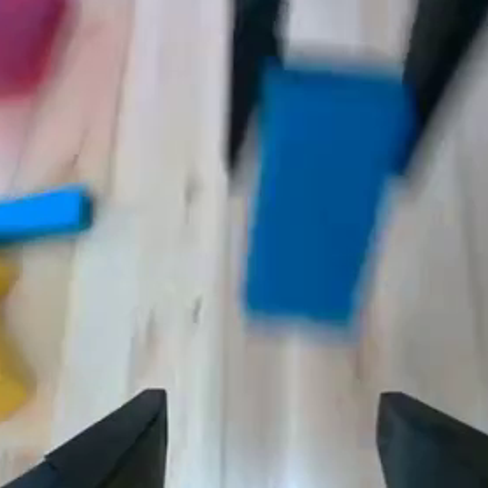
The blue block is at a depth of 12.3 centimetres.
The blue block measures 2.7 centimetres across.
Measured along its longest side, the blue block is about 5.9 centimetres.
